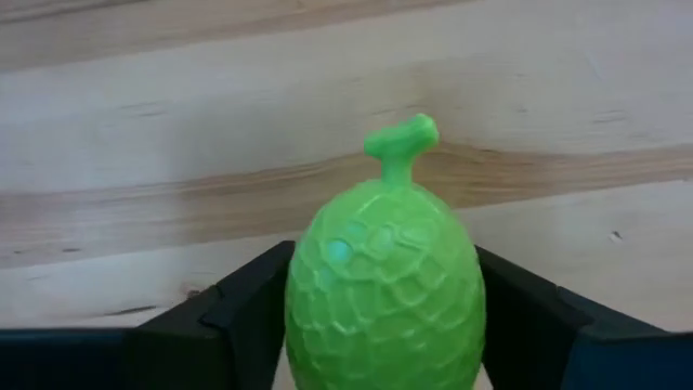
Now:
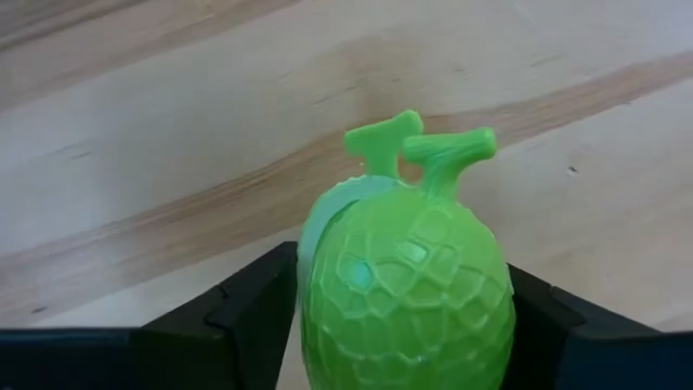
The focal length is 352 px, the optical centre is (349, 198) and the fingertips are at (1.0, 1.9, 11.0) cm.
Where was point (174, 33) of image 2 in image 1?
[266, 20]
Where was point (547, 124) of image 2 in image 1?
[600, 182]
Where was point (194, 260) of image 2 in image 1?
[230, 236]
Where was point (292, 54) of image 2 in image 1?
[367, 63]
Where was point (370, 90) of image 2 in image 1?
[432, 112]
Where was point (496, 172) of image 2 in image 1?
[538, 220]
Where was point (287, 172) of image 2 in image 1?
[335, 173]
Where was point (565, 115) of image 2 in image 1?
[620, 177]
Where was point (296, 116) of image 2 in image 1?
[355, 121]
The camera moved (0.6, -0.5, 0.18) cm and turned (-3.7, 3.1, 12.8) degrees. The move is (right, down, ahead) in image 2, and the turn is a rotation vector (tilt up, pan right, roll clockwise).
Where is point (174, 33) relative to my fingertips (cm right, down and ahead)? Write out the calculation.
Match in image 1: (266, 20)
Lens distortion: small
Without the rotation = (266, 20) rotated by (3.7, -3.1, -12.8) degrees = (200, 14)
Shift in x = 200 - 174 = 26 px
Pixels from centre = 200 - 349 = -149 px
Depth = (focal length * move right - pixels from centre * move ahead) / shift = (352 * 0.6 - (-149) * 0.18) / 26 = (211.2 - (-26.82)) / 26 = 238.02 / 26 = 9.2 cm
Right of the camera = (x - centre x) * depth / focal length = (174 - 349) * 9.2 / 352 = -4.6 cm
Down from the camera = (y - centre y) * depth / focal length = (33 - 198) * 9.2 / 352 = -4.3 cm
Offset = (right, down, depth) - fingertips = (-4.6, -4.3, 9.2) - (1.0, 1.9, 11.0) = (-5.6, -6.2, -1.8) cm
Between the fingers? no
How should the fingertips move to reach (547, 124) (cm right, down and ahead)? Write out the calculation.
Match in image 1: (600, 182)
Lens distortion: small
Without the rotation = (600, 182) rotated by (3.7, -3.1, -12.8) degrees = (563, 108)
Shift in x = 563 - 547 = 16 px
Pixels from centre = 563 - 349 = 214 px
Depth = (focal length * move right - pixels from centre * move ahead) / shift = (352 * 0.6 - 214 * 0.18) / 16 = (211.2 - 38.52) / 16 = 172.68 / 16 = 10.8 cm
Right of the camera = (x - centre x) * depth / focal length = (547 - 349) * 10.8 / 352 = 6.1 cm
Down from the camera = (y - centre y) * depth / focal length = (124 - 198) * 10.8 / 352 = -2.3 cm
Offset = (right, down, depth) - fingertips = (6.1, -2.3, 10.8) - (1.0, 1.9, 11.0) = (5.1, -4.2, -0.2) cm
Between the fingers? no
